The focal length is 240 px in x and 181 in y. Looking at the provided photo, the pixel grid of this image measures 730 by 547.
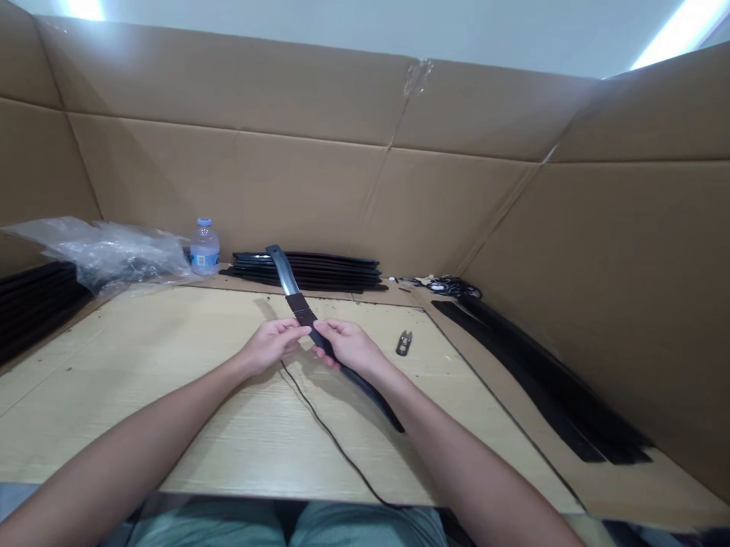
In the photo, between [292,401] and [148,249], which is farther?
[148,249]

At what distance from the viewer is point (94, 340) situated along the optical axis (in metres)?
0.297

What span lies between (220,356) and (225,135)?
2.004ft

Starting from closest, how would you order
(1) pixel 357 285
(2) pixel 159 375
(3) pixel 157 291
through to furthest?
(2) pixel 159 375, (3) pixel 157 291, (1) pixel 357 285

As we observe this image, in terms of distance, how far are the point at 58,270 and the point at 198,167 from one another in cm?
42.4

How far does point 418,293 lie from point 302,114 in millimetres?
644

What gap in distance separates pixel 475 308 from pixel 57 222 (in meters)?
1.008

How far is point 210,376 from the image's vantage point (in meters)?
0.263

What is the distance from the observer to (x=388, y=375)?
0.303 m

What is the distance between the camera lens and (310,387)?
356 mm

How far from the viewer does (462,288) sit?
0.809m

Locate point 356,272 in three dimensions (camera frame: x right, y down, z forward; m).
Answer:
(-0.025, -0.003, 0.684)

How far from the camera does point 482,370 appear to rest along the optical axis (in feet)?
1.679

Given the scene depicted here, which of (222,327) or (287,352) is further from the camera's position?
(222,327)

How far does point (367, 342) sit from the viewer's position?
328mm

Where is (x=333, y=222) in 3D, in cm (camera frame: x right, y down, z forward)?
(-8.5, -18.6, 66.1)

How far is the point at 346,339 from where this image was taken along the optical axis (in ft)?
1.059

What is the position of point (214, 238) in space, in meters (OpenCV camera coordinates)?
(-0.374, -0.121, 0.533)

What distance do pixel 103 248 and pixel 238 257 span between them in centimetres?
29.2

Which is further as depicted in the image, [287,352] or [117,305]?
[117,305]

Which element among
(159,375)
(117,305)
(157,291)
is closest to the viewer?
(159,375)

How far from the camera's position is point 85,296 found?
0.352 meters

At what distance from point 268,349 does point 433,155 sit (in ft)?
2.099
